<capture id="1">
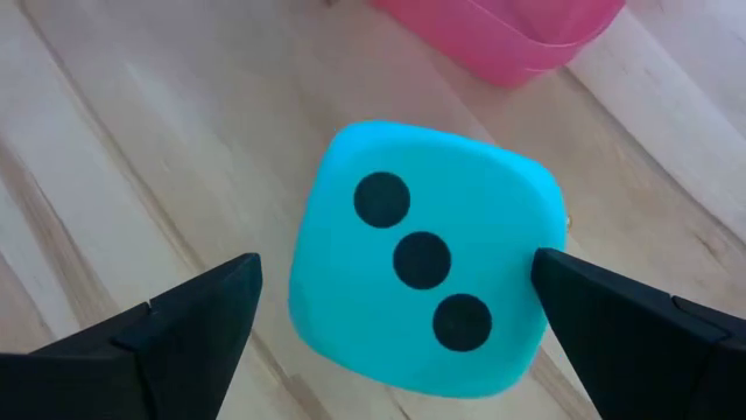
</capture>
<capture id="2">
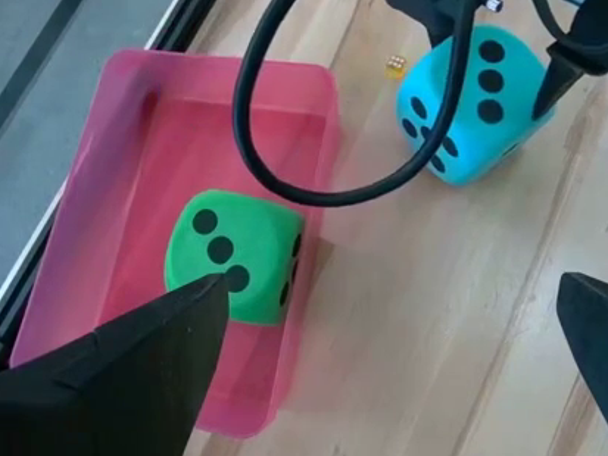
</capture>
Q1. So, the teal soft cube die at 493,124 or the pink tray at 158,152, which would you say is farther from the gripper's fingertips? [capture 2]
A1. pink tray

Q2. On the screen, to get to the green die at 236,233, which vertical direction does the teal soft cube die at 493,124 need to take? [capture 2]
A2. down

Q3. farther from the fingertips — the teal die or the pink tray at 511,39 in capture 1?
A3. pink tray

